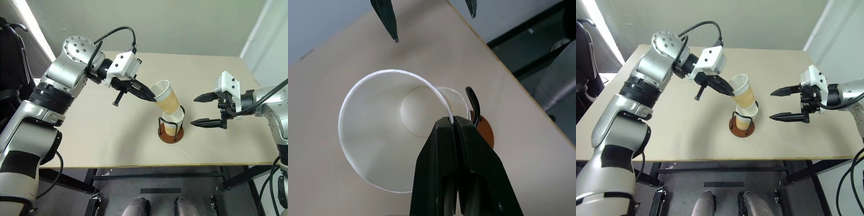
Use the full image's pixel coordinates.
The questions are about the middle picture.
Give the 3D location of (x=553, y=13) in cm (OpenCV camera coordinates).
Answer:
(65.8, -52.2, 95.3)

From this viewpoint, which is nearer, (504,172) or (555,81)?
(504,172)

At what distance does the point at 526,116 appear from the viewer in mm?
273

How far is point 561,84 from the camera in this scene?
394 mm

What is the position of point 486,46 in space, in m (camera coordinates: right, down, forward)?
(0.105, -0.121, 0.342)

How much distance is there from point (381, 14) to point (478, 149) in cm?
14.2

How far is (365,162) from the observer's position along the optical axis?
0.11 metres

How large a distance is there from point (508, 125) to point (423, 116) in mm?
171

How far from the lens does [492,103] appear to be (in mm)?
300

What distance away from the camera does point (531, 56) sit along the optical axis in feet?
3.09

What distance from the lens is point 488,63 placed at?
12.93 inches

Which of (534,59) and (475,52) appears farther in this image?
(534,59)

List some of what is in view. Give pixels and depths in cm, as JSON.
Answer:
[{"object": "held cup", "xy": [378, 134], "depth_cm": 13.3}]

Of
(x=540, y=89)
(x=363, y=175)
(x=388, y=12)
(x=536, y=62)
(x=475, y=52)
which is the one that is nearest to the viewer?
(x=363, y=175)

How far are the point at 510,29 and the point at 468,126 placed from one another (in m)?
1.10

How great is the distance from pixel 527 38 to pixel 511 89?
34.34 inches

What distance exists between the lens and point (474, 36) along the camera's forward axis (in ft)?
1.18

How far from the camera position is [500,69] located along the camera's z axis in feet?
1.04
